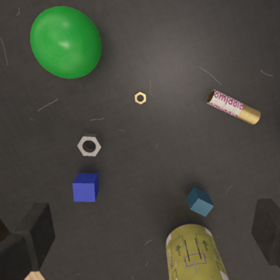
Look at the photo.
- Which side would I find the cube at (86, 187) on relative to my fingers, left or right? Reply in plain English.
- To reach the cube at (86, 187), the hand has to go left.
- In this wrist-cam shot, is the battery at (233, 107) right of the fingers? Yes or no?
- yes
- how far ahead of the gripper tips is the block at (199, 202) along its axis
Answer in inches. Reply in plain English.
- The forward offset of the block at (199, 202) from the gripper's fingertips along the gripper's pointing direction is 6.4in.
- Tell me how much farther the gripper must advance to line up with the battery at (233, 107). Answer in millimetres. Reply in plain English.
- The along-axis distance from the fingertips to the battery at (233, 107) works out to 177mm.
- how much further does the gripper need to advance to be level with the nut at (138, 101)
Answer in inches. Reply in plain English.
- Along the tool axis, the nut at (138, 101) sits beyond the tool tip by 7.4in.
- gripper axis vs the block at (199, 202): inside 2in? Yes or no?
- no
